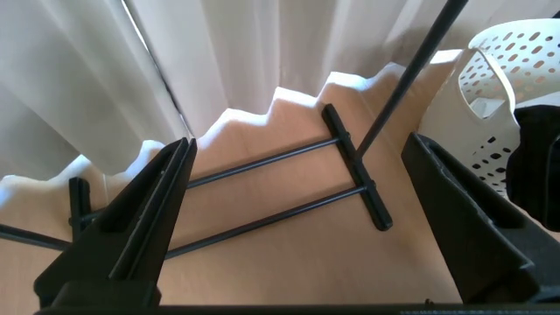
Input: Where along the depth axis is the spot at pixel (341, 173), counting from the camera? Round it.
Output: Roughly 84 centimetres
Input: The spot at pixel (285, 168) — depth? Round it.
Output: Roughly 84 centimetres
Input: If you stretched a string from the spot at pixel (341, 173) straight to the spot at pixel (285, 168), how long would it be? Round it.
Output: Roughly 16 centimetres
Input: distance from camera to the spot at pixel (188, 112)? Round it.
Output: Roughly 75 centimetres
